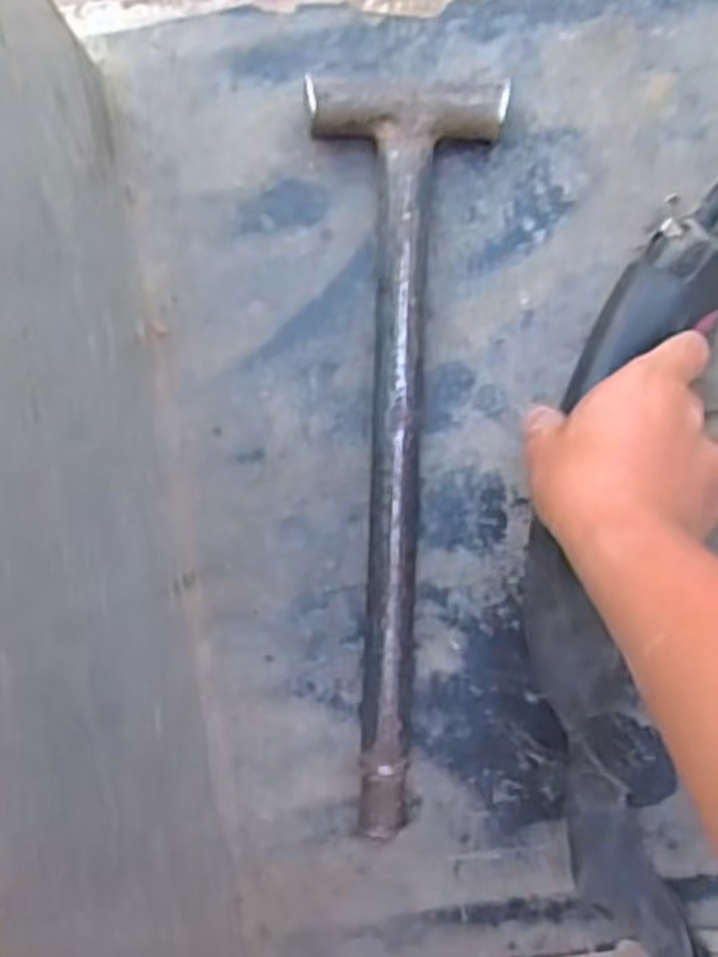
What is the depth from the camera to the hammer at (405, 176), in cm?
49.4
